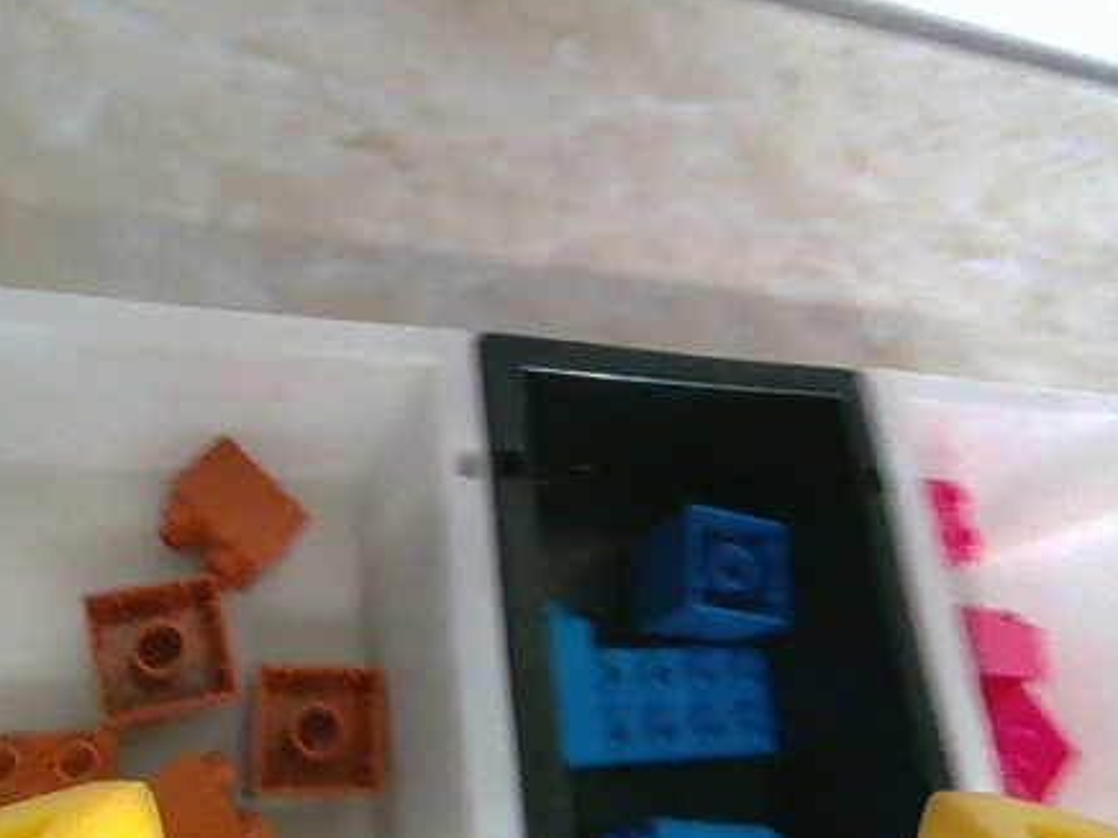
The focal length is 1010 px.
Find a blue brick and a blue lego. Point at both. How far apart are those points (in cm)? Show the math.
Blue brick: pixel (632, 706), depth ≈ 28.9 cm
Blue lego: pixel (711, 567), depth ≈ 29.4 cm
Difference across the image ≈ 4.6 cm
Depth difference = 29.4 - 28.9 = 0.5 cm
Straight-line distance = sqrt(difference across the image^2 + depth difference^2) = sqrt(4.6^2 + 0.5^2) = 4.6 cm
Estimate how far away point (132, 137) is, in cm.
31.6
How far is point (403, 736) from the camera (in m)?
0.248
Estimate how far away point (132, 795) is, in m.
0.087
